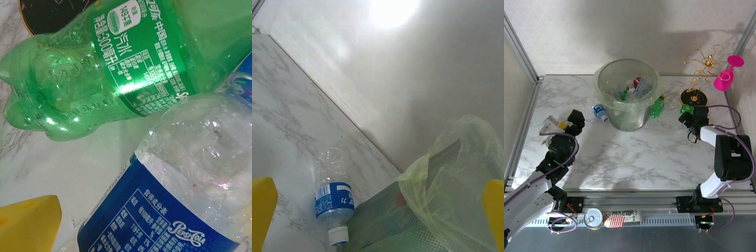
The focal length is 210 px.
[request] Q: Based on the wrist camera image, which vertical direction must the end effector shift to point directly at the stand near (x=52, y=13)? Answer in a sentence.
[reply] To point right at the stand near (x=52, y=13), the image-frame shift for the gripper is up.
[request] What's the remaining forward stroke to the stand near (x=52, y=13)? Answer in a sentence.
[reply] The approach-axis offset between the TCP and the stand near (x=52, y=13) is 10.8 cm.
[request] Compute the lateral displacement of the stand near (x=52, y=13) from the center of the fingertips. Answer in a sentence.
[reply] Compared with the fingertips, the stand near (x=52, y=13) sits off to the side by 8.0 cm to the left.
